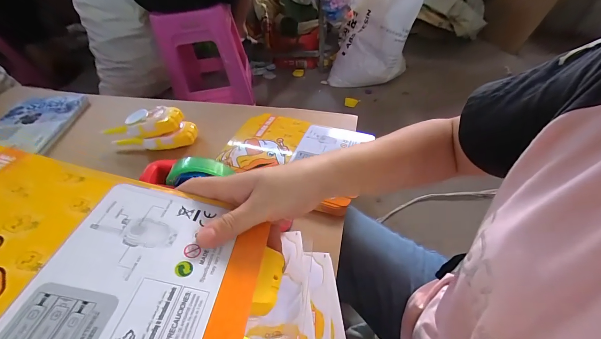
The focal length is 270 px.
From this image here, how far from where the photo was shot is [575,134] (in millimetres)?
176

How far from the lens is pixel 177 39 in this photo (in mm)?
1083

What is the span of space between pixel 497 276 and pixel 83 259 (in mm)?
276

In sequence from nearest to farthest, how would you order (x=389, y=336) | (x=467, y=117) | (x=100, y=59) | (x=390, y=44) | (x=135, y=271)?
1. (x=135, y=271)
2. (x=467, y=117)
3. (x=389, y=336)
4. (x=390, y=44)
5. (x=100, y=59)

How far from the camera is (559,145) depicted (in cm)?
18.5

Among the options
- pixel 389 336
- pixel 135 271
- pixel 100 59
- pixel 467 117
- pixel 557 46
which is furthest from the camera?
pixel 557 46

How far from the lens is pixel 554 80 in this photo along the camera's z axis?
218 mm

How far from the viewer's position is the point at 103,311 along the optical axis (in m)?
0.17

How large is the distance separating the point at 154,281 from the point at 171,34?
1130 millimetres

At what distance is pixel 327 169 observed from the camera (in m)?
0.25

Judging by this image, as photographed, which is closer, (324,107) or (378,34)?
(378,34)

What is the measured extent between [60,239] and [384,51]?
1.29 m

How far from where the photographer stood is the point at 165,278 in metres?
0.19

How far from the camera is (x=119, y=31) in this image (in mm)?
1220

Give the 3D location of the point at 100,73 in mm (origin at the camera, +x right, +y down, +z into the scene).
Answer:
(-979, -471, 1349)

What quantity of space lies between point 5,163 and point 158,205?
12.5 centimetres

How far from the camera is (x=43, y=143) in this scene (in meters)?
0.60

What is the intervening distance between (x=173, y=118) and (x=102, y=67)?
1.15 m

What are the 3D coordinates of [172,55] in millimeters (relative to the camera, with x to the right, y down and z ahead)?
(-526, -468, 1128)

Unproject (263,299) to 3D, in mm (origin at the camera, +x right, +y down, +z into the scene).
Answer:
(-28, 97, 206)

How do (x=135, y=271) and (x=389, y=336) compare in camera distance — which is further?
(x=389, y=336)

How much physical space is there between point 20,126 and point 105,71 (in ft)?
2.71
